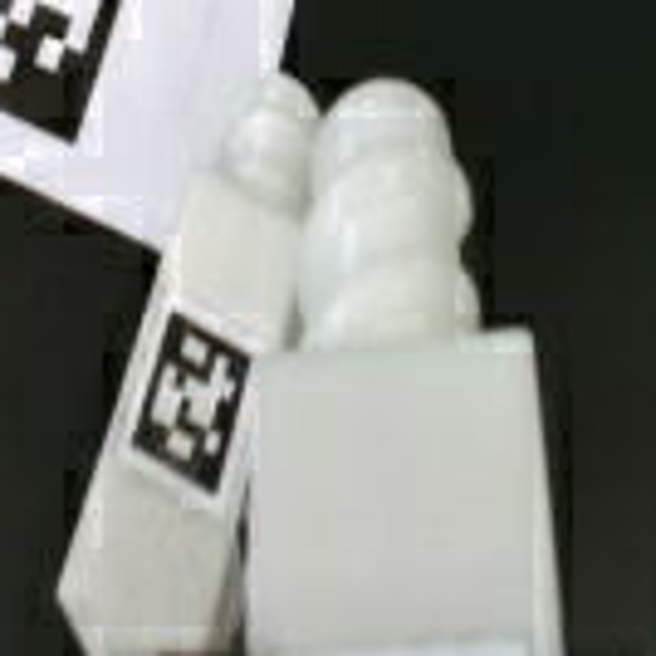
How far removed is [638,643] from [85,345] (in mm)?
144

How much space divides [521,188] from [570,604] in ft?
0.22

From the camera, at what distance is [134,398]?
0.552ft

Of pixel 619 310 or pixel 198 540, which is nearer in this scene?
pixel 198 540

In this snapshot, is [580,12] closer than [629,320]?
No

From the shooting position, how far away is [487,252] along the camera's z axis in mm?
213

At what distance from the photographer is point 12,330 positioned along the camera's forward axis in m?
0.20

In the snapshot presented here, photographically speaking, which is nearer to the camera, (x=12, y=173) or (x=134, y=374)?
(x=134, y=374)

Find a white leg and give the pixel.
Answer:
(403, 428)

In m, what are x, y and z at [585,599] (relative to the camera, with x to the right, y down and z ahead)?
(0.062, 0.037, 0.187)

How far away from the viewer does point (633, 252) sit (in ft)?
0.70

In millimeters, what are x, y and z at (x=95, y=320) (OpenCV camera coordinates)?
(-61, -1, 205)

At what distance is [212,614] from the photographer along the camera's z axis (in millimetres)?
155

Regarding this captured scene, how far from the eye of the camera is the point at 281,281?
0.18m

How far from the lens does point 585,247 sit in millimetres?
214

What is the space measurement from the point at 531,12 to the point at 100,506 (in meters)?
0.15

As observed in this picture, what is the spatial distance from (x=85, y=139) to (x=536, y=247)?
128mm

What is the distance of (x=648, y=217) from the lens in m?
0.22
